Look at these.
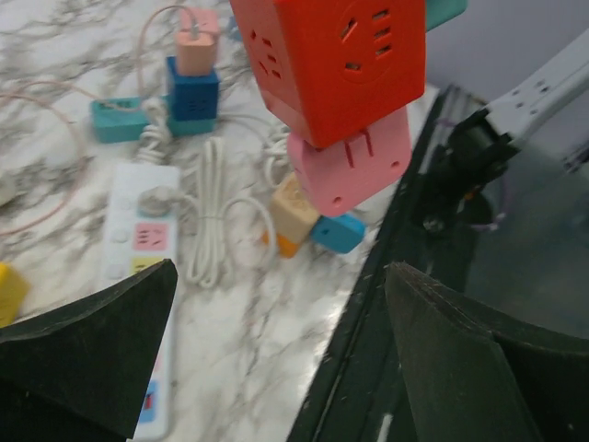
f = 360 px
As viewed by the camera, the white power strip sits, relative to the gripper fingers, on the left.
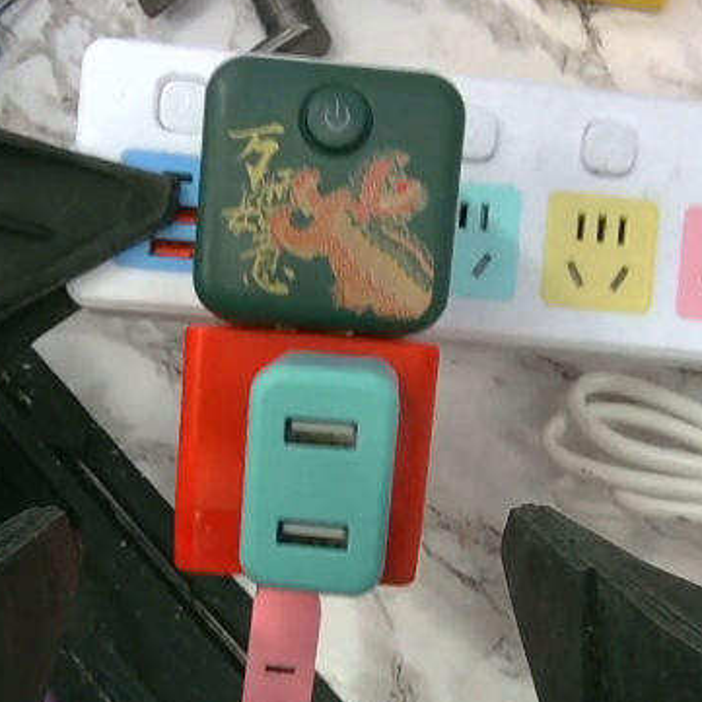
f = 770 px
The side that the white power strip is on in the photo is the right.
